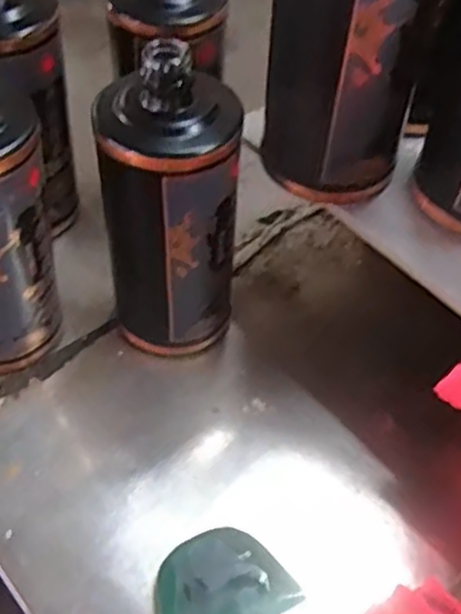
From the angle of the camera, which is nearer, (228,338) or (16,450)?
(16,450)

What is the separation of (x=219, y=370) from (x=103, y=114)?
18.6 centimetres

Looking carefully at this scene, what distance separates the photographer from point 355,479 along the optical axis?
1.386 feet

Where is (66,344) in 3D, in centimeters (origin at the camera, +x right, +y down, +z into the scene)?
(-11.1, 2.6, 47.4)

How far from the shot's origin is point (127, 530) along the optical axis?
393 millimetres

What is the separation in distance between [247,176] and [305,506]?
27.4cm

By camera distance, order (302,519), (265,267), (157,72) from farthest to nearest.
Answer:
(265,267) > (302,519) > (157,72)

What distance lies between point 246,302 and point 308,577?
0.200 meters

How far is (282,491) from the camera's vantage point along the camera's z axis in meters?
0.414

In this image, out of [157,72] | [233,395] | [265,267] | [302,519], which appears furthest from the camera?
[265,267]

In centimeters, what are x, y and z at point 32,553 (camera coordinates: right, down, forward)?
(-10.8, 13.5, 37.9)

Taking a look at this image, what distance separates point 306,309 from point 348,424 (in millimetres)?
98

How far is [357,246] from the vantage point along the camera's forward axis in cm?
55.0

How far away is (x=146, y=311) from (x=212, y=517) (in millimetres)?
130

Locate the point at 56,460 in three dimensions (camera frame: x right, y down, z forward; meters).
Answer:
(-0.105, 0.092, 0.419)

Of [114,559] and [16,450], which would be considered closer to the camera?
[114,559]

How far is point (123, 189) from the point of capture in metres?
0.384

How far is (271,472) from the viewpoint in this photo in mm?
420

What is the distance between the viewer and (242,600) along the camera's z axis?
0.363 meters

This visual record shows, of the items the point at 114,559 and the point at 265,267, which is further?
the point at 265,267

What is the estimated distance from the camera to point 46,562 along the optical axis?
37.6 centimetres

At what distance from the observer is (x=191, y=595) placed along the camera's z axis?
365mm

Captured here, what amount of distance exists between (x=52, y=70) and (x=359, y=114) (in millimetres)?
202
